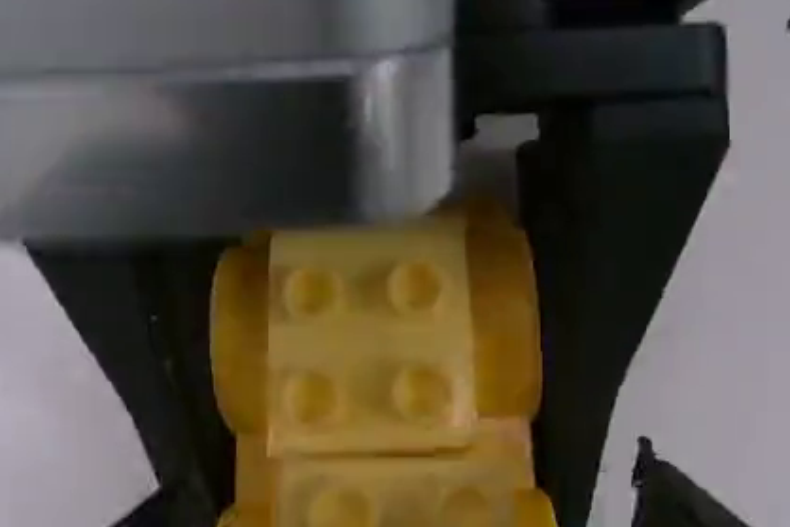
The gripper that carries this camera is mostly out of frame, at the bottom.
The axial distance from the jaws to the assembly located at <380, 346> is 0.6 inches.
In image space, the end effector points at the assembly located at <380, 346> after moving up.
